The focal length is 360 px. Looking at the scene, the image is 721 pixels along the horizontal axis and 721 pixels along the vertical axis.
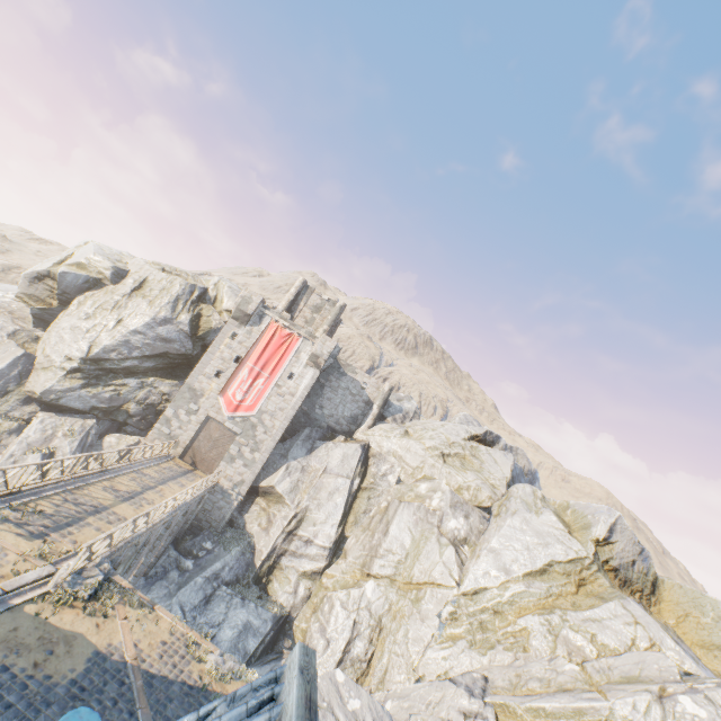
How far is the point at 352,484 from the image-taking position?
95.1 feet

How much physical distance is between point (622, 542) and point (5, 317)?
49121 millimetres

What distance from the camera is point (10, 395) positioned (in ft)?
90.0

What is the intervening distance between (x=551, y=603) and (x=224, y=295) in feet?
112

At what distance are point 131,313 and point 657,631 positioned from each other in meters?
39.4

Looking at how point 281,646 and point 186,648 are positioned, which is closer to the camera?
point 186,648

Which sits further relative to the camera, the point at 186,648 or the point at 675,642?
the point at 675,642

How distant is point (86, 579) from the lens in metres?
11.3

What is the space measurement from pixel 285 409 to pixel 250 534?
9800 millimetres

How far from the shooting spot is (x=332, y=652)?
19.5 m

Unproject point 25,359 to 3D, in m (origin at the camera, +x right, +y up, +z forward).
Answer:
(-26.80, 0.05, 28.83)

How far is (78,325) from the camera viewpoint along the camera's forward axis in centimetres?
2991

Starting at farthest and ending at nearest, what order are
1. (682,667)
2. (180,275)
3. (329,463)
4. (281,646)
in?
(180,275)
(329,463)
(281,646)
(682,667)

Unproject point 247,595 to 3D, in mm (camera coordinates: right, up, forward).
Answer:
(-7390, -15332, 23531)

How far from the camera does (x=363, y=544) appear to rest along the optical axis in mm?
25469

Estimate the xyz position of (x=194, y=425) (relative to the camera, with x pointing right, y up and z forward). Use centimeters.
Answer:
(-1348, -525, 2923)

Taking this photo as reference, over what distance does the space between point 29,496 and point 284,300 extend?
2610cm

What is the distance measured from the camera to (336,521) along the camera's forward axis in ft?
88.9

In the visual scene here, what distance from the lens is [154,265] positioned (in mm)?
35750

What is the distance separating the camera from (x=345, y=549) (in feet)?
85.4

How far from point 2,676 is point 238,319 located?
2554cm

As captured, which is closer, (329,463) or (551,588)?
(551,588)

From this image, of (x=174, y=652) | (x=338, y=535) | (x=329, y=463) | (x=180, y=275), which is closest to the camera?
(x=174, y=652)
